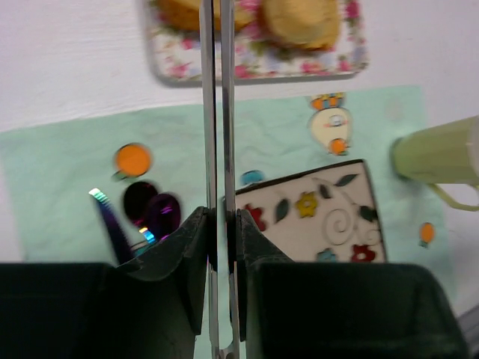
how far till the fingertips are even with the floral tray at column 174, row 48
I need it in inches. The floral tray at column 174, row 48: 9.0 in.
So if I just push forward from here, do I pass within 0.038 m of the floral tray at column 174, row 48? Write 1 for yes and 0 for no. 0
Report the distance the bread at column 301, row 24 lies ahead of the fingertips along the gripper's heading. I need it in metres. Still 0.245 m.
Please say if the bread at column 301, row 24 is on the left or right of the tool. Right, I think.
